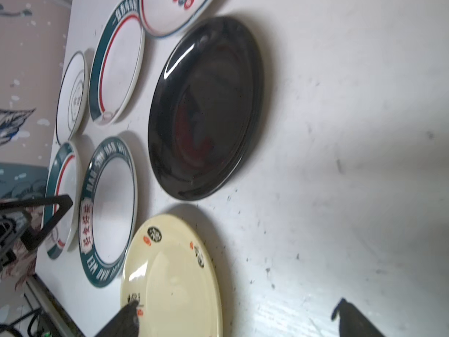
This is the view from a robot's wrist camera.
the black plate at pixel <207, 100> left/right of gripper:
left
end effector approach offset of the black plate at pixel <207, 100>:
6.7 inches
